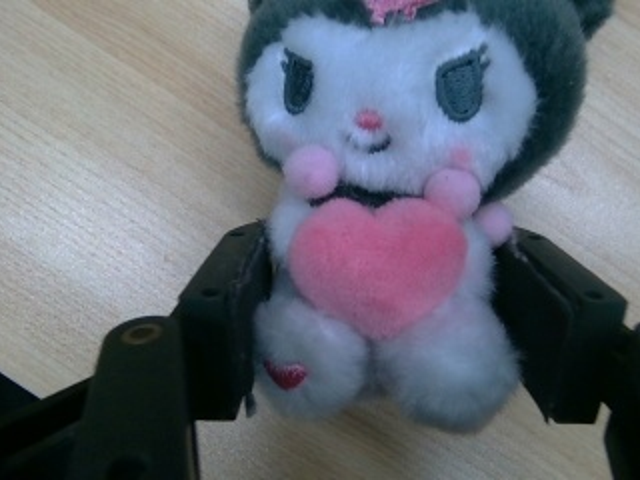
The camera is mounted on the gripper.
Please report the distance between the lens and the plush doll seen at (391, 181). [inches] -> Maybe 3.2 inches.
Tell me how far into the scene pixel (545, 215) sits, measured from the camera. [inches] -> Its depth is about 4.8 inches.
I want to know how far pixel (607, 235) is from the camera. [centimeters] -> It's roughly 12.1 centimeters from the lens.
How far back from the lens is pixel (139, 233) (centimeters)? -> Depth: 12.6 centimeters.
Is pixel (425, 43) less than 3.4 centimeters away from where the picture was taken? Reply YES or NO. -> NO
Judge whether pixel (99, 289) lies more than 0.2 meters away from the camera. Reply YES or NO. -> NO
